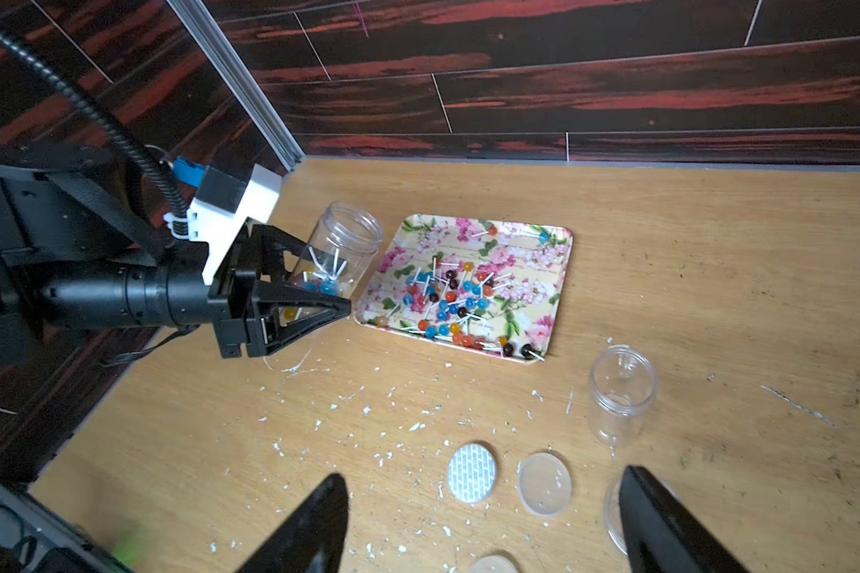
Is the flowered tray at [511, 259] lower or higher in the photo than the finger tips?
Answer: higher
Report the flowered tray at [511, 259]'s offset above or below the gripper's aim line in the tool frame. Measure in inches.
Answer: down by 4.4
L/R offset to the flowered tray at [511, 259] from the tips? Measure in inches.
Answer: right by 1.8
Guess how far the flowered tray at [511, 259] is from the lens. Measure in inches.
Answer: 20.9
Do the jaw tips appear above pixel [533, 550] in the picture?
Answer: yes
